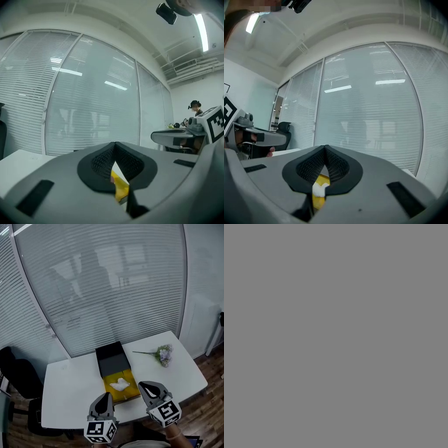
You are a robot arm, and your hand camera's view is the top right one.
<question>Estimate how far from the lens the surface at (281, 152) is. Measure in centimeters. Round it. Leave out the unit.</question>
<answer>48</answer>
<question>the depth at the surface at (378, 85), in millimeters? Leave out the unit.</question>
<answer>565</answer>
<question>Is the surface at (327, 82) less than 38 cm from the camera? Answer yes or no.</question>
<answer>no</answer>
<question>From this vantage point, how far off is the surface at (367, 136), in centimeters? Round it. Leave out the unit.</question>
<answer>51</answer>
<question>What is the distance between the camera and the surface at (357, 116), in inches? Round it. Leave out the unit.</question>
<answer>23</answer>
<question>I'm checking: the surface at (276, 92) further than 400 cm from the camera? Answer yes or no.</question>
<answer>no</answer>
